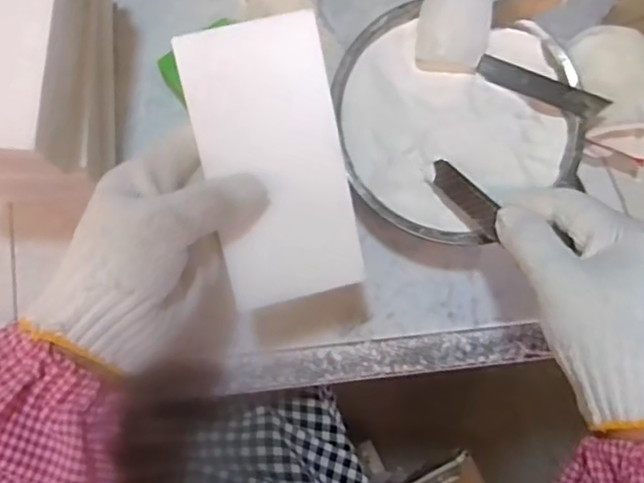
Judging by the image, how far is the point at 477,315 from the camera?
1.481 ft

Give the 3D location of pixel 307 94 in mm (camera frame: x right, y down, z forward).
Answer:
(-8, -77, 331)

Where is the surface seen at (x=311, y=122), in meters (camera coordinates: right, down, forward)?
(-0.006, -0.064, 0.334)

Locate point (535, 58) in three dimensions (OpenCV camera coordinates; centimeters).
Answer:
(14.2, -12.2, 43.1)

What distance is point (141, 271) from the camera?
283 millimetres

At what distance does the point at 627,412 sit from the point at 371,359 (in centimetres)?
17.6

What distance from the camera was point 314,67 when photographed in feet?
1.08

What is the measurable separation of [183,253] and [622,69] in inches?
12.91

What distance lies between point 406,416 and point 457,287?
0.80 meters

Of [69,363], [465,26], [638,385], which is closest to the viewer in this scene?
[69,363]

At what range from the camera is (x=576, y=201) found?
0.35 m

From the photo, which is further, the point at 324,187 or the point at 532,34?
the point at 532,34

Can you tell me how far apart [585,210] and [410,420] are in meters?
0.91

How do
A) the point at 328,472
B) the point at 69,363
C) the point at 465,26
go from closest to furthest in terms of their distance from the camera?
the point at 69,363, the point at 465,26, the point at 328,472

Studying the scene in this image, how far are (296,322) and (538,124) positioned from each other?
210 mm

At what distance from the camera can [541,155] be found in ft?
1.40

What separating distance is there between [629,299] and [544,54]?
0.19 m

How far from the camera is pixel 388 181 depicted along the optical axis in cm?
40.5

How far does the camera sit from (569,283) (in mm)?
323

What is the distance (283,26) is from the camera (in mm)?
321

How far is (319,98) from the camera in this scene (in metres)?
0.33

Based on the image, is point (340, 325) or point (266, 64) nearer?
point (266, 64)

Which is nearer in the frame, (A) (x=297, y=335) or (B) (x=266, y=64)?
(B) (x=266, y=64)
